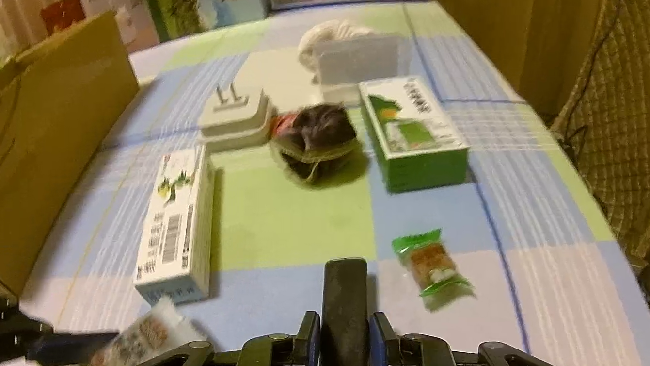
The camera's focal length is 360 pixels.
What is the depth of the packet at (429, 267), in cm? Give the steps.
Real size: about 2.2 cm
Edge pixels: (413, 277), (450, 256)
Apparent size = sqrt((450 - 413)^2 + (277 - 256)^2) = 43 px
Depth = focal length * real size / apparent size = 360 * 2.2 / 43 = 18.4 cm
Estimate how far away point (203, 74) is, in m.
0.407
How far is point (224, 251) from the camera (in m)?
0.222
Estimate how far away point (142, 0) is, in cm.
45.9
